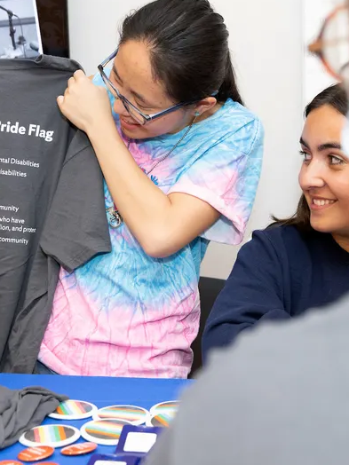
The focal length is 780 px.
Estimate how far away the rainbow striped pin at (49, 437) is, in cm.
139.6
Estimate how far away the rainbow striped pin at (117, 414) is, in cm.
148.7
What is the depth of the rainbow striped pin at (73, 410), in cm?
150.6
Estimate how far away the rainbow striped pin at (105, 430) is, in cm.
140.6
